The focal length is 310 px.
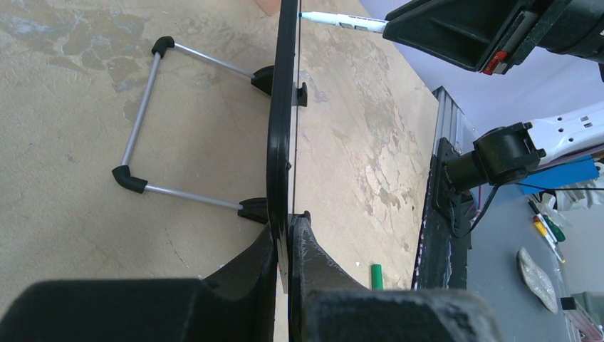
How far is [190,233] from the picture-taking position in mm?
244

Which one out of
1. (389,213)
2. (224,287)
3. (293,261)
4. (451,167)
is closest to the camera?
(224,287)

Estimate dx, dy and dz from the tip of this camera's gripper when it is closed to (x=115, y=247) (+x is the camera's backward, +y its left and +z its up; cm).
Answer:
(-5.9, 12.3, -2.5)

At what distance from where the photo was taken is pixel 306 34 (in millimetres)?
466

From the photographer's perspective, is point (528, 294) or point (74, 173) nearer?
point (74, 173)

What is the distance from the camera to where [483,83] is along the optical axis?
725mm

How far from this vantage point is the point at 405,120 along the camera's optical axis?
57.4cm

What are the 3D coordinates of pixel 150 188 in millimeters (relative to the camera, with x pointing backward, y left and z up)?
(-234, 120, -11)

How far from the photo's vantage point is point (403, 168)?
501mm

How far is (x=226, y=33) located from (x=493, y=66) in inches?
11.06

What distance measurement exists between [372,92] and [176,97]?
35.4cm

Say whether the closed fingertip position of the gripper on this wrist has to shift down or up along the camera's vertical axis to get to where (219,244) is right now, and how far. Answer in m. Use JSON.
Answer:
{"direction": "down", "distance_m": 0.034}

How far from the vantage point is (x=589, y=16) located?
0.685ft

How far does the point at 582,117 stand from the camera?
436mm

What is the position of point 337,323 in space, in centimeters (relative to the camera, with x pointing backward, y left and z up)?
(-3.2, -0.3, -1.6)

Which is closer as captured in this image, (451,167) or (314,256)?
(314,256)

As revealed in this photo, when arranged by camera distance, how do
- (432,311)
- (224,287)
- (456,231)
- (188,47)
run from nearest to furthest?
1. (432,311)
2. (224,287)
3. (188,47)
4. (456,231)

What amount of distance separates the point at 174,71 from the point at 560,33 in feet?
1.044

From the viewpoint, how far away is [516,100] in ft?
2.382

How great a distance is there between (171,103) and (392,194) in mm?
320

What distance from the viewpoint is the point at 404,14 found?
0.242 meters

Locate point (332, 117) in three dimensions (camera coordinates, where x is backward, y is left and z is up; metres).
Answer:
(-0.428, -0.037, 0.078)

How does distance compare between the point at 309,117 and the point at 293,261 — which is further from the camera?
the point at 309,117

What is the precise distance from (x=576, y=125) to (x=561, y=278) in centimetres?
56.5

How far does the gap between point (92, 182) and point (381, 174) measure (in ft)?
1.162

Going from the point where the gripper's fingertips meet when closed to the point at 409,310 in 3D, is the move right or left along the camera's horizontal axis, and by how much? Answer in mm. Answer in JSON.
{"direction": "right", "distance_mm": 19}

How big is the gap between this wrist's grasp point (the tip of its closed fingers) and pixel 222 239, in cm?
13.1
